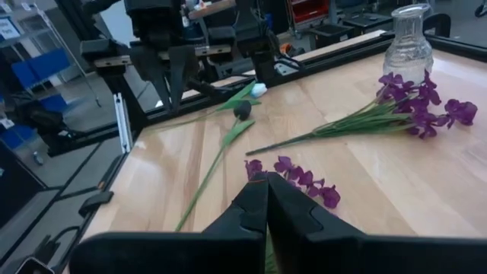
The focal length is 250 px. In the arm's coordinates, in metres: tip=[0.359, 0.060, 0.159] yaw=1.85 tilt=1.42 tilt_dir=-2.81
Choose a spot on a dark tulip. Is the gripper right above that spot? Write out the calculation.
Dark tulip: at (242, 110)
Going straight down, the gripper lands: below the image
Error right in the image ≈ -0.061 m
Error up in the image ≈ 0.392 m
Image right, in the arm's axes = (cos(yaw), sin(yaw)) = (cos(1.85), sin(1.85)) = (-0.276, 0.961)
Image up, in the arm's axes = (-sin(yaw), cos(yaw)) = (-0.961, -0.276)
Move = error right * image right + error up * image up = -0.061 * (-0.276, 0.961) + 0.392 * (-0.961, -0.276) = (-0.360, -0.167) m
New position = tip + move = (0.359, 0.060) + (-0.360, -0.167) = (-0.001, -0.107) m
Distance to move = sqrt((-0.360)^2 + (-0.167)^2) = 0.397 m
Lined up (within 0.02 m)? 0.397 >= 0.02, so no
